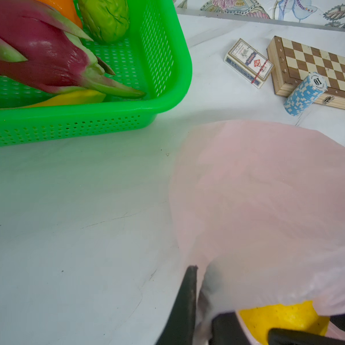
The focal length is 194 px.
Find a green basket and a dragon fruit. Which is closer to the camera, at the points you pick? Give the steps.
Green basket: at (48, 115), depth ~ 16.2 cm
Dragon fruit: at (32, 50), depth ~ 19.6 cm
Depths: 16.2 < 19.6
Closer to the camera: green basket
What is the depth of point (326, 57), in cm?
43.8
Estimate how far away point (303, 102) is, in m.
0.356
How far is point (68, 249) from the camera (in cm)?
21.5
